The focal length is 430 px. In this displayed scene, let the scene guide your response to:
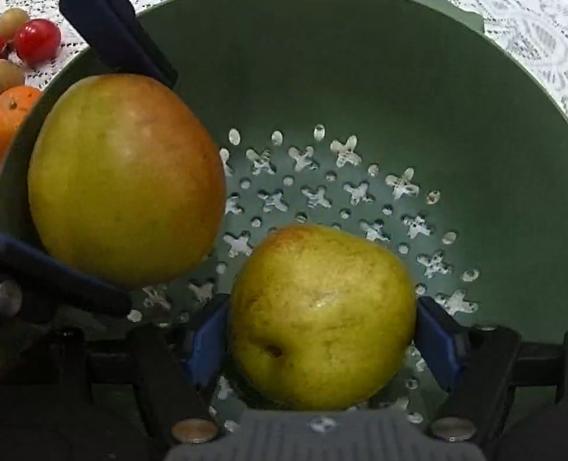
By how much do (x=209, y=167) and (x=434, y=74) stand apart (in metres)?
0.100

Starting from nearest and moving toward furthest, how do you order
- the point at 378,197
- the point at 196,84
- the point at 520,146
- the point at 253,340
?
the point at 253,340
the point at 520,146
the point at 196,84
the point at 378,197

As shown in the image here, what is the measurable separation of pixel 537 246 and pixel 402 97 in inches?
3.24

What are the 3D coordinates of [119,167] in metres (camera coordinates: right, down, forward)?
(-0.041, -0.015, 0.103)

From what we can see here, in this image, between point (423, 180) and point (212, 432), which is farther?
point (423, 180)

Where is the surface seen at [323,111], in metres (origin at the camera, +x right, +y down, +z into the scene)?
(0.017, -0.053, 0.189)

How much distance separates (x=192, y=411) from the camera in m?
0.064

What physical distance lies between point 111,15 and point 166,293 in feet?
0.378

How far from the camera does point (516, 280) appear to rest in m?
0.151

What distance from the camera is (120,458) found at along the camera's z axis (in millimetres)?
51

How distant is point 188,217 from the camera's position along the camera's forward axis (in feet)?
0.383

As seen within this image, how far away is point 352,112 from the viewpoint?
18.6cm

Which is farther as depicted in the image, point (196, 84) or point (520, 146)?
point (196, 84)

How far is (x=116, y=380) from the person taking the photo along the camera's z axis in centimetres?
8.1

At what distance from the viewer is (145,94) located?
4.33 inches

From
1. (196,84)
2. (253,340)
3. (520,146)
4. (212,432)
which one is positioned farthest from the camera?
(196,84)

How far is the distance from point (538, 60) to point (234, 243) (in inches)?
10.09

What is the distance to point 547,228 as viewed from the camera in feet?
0.458

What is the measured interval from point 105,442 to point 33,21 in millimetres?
270

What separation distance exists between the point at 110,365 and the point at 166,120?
2.49 inches

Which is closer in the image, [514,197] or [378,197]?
[514,197]

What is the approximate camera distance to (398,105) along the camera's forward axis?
0.580ft

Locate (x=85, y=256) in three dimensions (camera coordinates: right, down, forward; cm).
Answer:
(-5.3, 0.8, 11.0)
